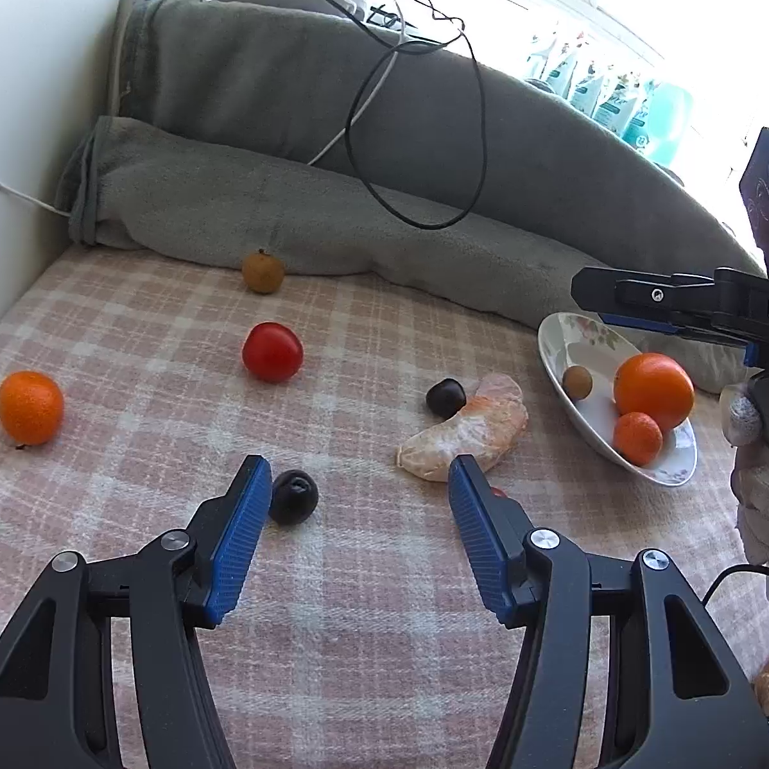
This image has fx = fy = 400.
Edge to edge, the brown fruit at pixel column 263, row 271 spans 3.2 centimeters.
The floral plate at pixel column 557, row 350 appears at a camera distance of 28.9 centimeters.
In the real scene, the small mandarin at pixel column 637, row 438 and the floral plate at pixel column 557, row 350 are separated by 9.7 centimeters, point to point.
